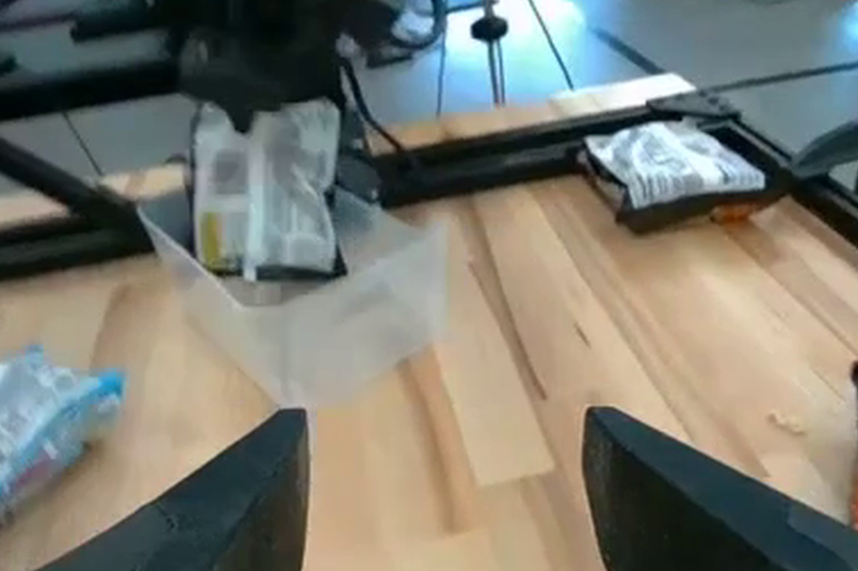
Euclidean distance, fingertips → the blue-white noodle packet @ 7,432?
about 36.6 centimetres

